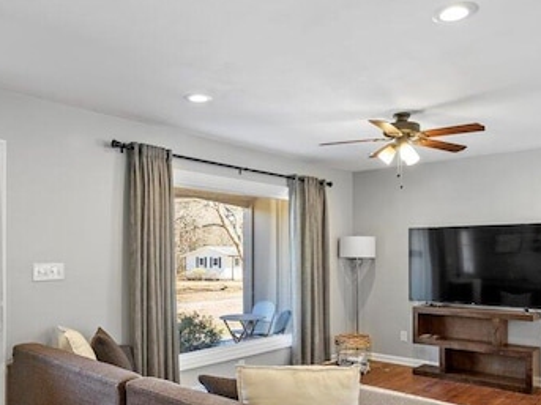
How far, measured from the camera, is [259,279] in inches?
227

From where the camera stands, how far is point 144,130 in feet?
13.7

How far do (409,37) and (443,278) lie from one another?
3481 millimetres

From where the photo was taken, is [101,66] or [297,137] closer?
[101,66]

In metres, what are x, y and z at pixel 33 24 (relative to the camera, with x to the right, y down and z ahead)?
(-1.14, -0.85, 2.46)

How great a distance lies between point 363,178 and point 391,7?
14.1ft

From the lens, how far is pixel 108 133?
3916 mm

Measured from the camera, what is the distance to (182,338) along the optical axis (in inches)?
185

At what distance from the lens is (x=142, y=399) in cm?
215

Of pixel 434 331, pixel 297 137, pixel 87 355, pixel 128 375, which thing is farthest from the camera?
pixel 434 331

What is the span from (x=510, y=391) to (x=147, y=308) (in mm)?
3628

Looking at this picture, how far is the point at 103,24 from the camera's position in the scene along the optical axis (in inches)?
96.5

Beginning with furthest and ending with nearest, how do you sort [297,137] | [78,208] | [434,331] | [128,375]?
[434,331] → [297,137] → [78,208] → [128,375]

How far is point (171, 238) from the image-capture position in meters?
4.12

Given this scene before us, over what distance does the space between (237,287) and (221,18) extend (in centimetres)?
364

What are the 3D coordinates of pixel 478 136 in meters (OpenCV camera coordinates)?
(1.95, -0.61, 4.56)

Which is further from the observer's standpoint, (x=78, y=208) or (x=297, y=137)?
(x=297, y=137)

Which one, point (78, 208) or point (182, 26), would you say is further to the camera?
point (78, 208)

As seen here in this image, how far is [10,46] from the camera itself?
2.71 meters

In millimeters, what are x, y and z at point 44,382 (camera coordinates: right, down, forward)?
(-1336, 1070, 2800)

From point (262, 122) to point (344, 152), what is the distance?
1.42 m

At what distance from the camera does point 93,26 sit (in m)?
2.47

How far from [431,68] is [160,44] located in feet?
5.16
